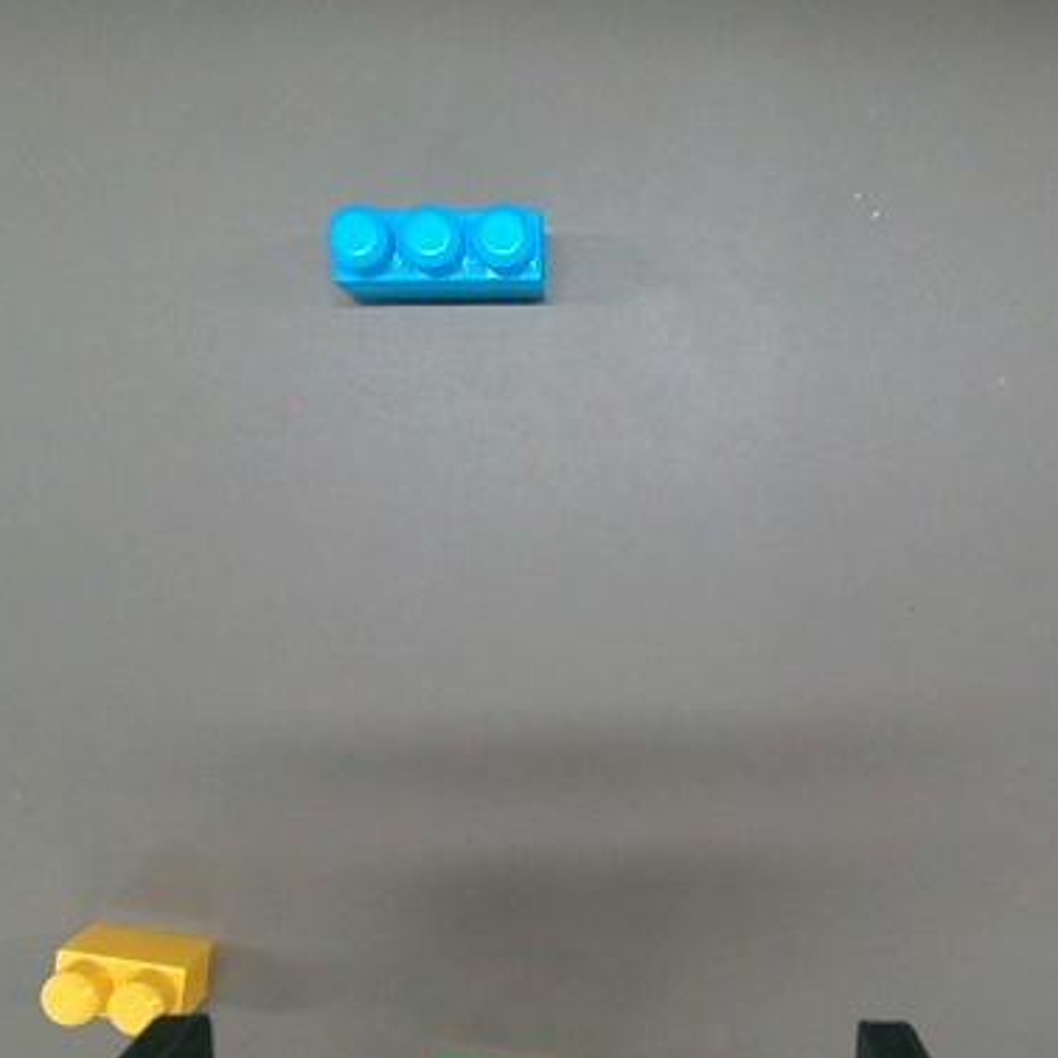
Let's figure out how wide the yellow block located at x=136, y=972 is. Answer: 7.1 cm or so.
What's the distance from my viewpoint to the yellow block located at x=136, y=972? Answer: Close to 52.0 cm.
